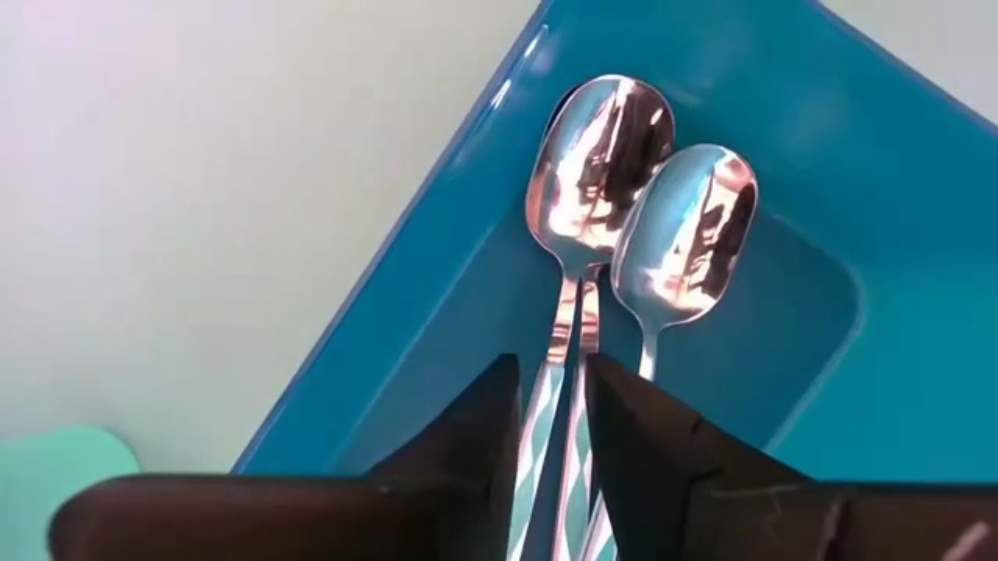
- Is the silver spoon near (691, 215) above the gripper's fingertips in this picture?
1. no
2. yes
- 2
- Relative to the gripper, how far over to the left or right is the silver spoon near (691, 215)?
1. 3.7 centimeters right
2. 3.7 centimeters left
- 1
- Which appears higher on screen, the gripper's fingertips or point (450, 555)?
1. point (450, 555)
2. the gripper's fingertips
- 2
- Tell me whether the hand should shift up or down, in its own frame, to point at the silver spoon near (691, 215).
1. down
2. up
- 2
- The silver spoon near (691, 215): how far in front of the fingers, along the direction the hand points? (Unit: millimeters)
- 29 millimeters
